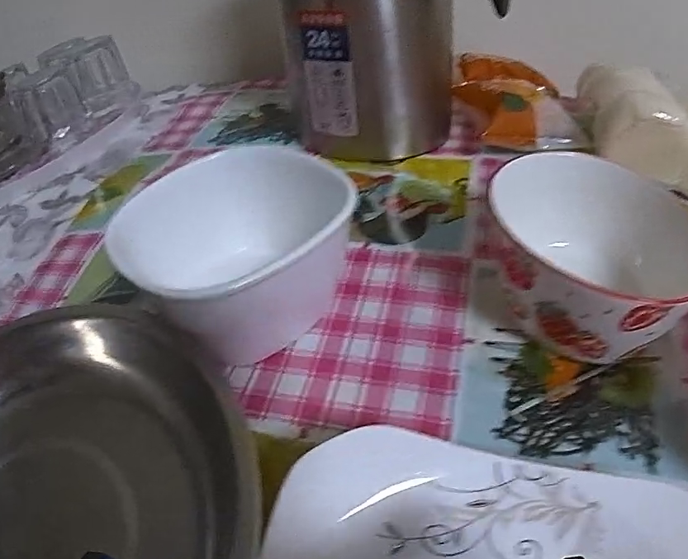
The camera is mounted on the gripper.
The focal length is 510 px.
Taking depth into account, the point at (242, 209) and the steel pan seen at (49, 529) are 19cm apart.
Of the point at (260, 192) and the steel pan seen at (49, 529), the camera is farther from the point at (260, 192).
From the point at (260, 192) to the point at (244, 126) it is 19cm.
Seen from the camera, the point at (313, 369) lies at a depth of 23cm.
